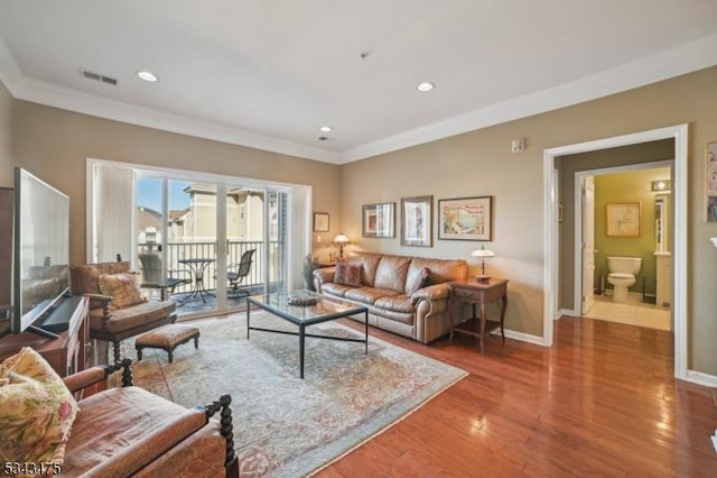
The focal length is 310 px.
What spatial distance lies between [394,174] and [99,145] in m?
4.07

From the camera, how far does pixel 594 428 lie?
2.10 m

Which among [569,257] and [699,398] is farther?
[569,257]

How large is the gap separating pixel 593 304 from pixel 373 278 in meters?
4.09

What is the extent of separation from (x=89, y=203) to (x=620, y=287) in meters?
8.43

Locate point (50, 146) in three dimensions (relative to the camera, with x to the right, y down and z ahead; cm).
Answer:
(-345, -104, 345)

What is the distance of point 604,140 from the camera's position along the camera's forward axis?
315 cm

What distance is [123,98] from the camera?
144 inches

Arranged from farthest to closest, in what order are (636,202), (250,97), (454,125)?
(636,202)
(454,125)
(250,97)

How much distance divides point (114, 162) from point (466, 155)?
4.57m

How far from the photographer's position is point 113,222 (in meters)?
3.88

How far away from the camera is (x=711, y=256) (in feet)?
8.57

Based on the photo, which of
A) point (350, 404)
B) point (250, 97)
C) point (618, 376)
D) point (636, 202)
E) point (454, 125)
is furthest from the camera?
point (636, 202)

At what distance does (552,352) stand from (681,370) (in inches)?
39.1

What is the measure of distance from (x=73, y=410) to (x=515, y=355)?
11.8 ft

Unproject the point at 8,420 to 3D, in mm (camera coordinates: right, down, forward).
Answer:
(-1038, 537, 911)

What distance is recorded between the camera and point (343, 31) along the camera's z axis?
243 centimetres

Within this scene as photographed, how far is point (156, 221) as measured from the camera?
14.3 ft

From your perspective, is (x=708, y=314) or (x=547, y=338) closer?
(x=708, y=314)

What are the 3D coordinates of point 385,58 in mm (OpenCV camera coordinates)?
(251, -1643, 2807)

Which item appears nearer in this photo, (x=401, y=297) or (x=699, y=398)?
(x=699, y=398)

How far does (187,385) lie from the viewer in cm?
261

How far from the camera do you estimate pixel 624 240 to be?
6.19 meters
